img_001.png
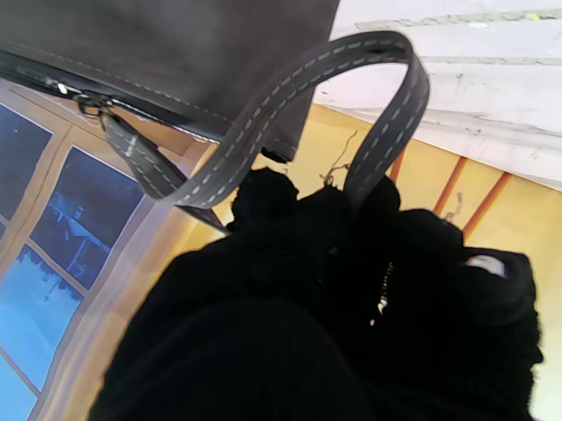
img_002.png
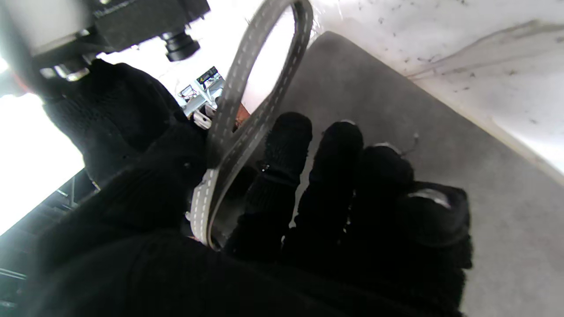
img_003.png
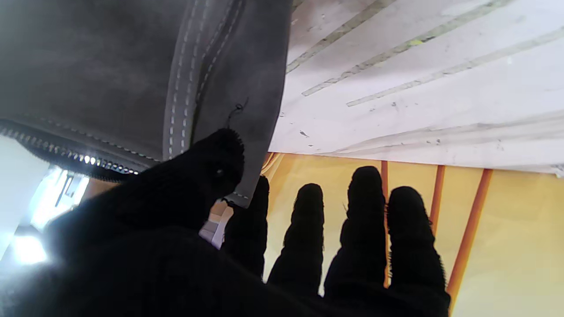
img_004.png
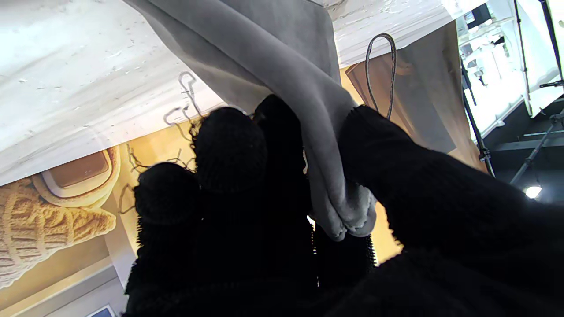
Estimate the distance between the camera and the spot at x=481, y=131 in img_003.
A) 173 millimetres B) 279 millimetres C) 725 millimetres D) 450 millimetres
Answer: B
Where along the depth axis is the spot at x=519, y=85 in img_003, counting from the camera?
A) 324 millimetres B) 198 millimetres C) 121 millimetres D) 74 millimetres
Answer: B
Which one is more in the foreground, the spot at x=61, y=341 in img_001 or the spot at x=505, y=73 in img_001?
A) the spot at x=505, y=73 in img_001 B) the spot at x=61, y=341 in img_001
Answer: A
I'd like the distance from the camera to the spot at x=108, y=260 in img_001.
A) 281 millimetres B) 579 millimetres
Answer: B
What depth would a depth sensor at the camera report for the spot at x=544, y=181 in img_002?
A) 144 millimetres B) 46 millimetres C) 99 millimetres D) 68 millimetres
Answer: A
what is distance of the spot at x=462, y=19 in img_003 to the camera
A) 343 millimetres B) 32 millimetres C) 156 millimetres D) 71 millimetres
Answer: C
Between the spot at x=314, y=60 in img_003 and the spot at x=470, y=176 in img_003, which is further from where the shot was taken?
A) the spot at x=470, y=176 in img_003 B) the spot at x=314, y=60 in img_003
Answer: A
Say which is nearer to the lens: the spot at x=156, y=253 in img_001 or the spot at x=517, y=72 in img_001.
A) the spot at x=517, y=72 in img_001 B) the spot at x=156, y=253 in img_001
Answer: A
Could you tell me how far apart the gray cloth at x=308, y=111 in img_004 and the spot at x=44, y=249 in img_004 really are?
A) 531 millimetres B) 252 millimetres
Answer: A
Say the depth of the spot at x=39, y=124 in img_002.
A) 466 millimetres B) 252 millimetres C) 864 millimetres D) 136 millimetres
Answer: C
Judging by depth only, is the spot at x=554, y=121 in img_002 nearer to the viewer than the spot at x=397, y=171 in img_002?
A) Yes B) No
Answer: B
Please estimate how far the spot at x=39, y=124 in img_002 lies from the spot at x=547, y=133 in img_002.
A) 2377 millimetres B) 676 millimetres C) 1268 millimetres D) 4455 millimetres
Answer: C
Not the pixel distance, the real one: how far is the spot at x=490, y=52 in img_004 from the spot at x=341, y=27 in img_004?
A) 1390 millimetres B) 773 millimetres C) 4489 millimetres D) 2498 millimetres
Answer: C
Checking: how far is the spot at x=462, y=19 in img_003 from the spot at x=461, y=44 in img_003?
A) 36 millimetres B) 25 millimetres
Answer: B
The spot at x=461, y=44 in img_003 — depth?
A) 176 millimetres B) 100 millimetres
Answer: A
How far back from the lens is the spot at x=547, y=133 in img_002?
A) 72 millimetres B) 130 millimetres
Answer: B
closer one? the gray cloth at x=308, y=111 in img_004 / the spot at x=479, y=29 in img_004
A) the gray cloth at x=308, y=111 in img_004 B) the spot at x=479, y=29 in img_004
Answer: A
